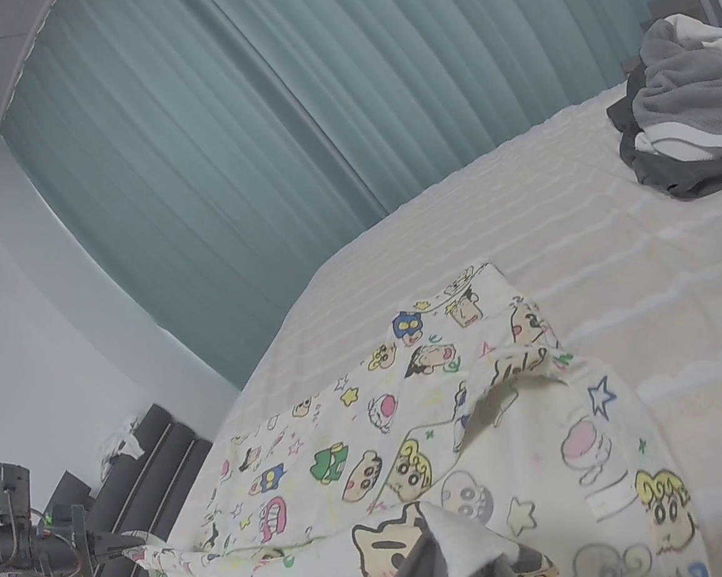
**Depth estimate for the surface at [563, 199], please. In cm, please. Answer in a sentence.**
The surface at [563, 199] sits about 41.6 cm away.

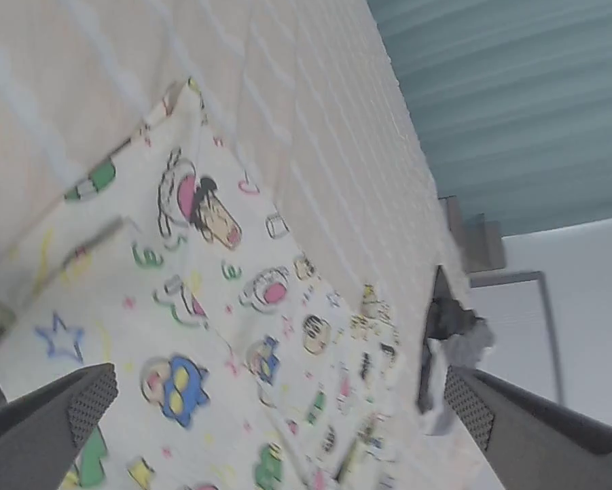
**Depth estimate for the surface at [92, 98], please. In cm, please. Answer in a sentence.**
The surface at [92, 98] sits about 18.9 cm away.

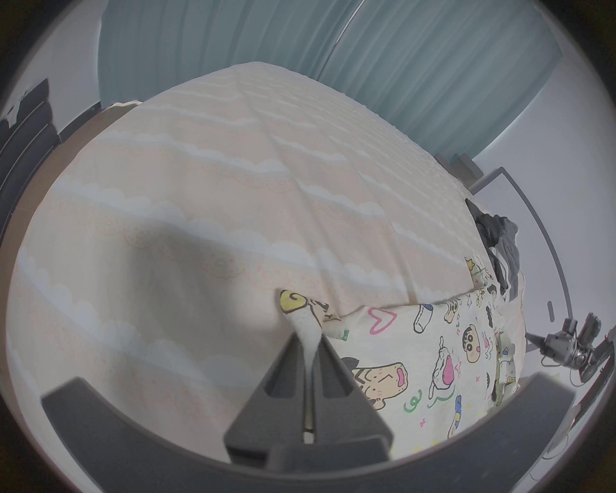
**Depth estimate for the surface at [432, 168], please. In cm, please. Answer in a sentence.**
The surface at [432, 168] sits about 61.0 cm away.

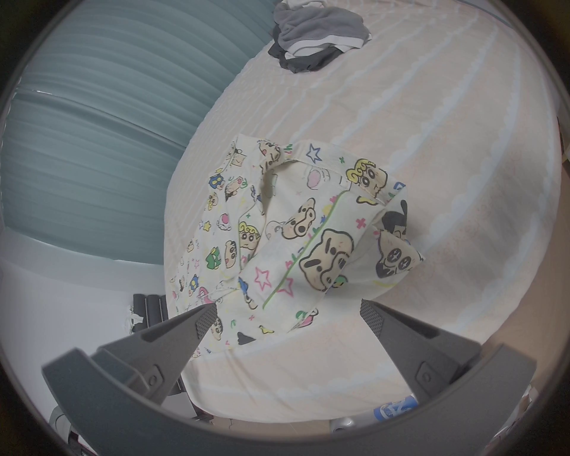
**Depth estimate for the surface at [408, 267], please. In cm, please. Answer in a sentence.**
The surface at [408, 267] sits about 9.3 cm away.

